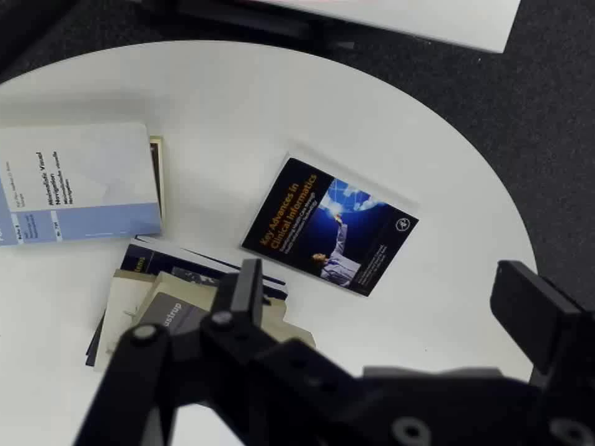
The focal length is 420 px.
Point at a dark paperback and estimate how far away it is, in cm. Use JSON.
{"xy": [327, 230], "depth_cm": 63.4}
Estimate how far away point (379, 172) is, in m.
0.625
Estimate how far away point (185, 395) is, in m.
0.111
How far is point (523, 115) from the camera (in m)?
1.425
